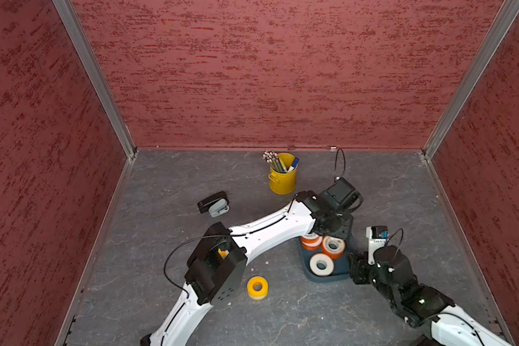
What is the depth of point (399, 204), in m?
1.08
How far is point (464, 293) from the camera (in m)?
0.89
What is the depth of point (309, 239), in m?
0.93
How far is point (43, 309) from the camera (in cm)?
79.0
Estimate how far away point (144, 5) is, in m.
0.85
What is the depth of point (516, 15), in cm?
84.1
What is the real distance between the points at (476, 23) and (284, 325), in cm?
99.7
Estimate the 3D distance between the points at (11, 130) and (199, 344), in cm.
66.8
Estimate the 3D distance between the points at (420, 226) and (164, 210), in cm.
85.1
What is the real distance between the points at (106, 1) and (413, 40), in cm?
87.5
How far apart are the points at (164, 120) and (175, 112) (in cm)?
6.7
